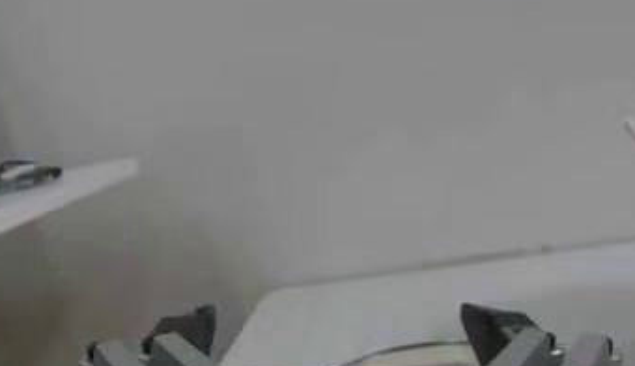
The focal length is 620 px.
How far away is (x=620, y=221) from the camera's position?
0.722m

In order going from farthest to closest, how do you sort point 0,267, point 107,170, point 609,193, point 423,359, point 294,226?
point 0,267 > point 294,226 > point 609,193 > point 107,170 > point 423,359

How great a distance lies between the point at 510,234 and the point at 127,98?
519 mm

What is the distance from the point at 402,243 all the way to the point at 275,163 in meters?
0.190

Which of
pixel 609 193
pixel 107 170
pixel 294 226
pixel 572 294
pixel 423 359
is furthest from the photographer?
pixel 294 226

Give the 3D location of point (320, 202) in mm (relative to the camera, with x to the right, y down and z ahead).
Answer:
(3, 25, 790)

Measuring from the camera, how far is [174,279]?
2.812 ft

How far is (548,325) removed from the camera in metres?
0.564

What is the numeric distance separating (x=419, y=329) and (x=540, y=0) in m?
0.382

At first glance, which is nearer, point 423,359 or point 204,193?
point 423,359

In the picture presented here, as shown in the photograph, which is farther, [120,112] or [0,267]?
[0,267]

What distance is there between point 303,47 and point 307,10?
4.4 centimetres

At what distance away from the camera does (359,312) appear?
680mm

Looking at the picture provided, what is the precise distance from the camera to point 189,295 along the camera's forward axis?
33.79 inches

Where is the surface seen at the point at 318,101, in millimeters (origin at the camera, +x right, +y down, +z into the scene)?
(0, -100, 761)

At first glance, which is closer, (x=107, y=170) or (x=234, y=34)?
(x=107, y=170)

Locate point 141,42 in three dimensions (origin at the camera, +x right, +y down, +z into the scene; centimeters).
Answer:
(-22.9, -18.2, 79.0)

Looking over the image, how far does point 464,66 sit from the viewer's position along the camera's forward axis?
28.19 inches

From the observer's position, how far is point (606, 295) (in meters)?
0.600

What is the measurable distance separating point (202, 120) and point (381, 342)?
373mm

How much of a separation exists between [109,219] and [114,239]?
0.099 ft

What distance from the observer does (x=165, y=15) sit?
0.776m

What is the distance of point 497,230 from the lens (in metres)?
0.754
